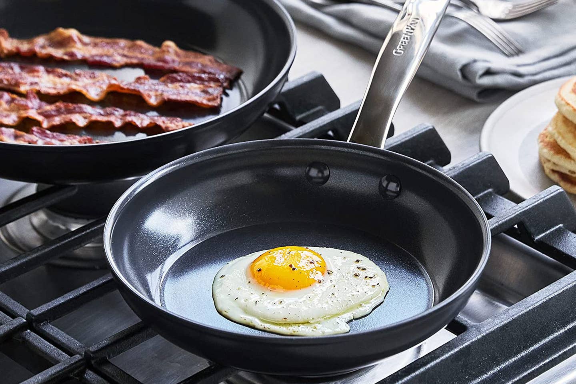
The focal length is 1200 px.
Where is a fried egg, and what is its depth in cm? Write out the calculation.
Position in the image: (298, 289)
Edge pixels: (212, 293), (388, 288)
Apparent size = √((388 - 212)² + (293 - 288)²) = 176 px
Physical size ≈ 9.5 cm
Distance = focal length · physical size / apparent size = 1200 · 9.5 / 176 = 64.8 cm
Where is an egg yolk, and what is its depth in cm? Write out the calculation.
Position in the image: (288, 268)
Edge pixels: (251, 271), (325, 266)
Apparent size = √((325 - 251)² + (271 - 266)²) = 74 px
Physical size ≈ 4.1 cm
Distance = focal length · physical size / apparent size = 1200 · 4.1 / 74 = 66.5 cm
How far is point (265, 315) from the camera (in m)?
0.622
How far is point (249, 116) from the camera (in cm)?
76.5
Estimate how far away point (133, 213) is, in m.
0.653
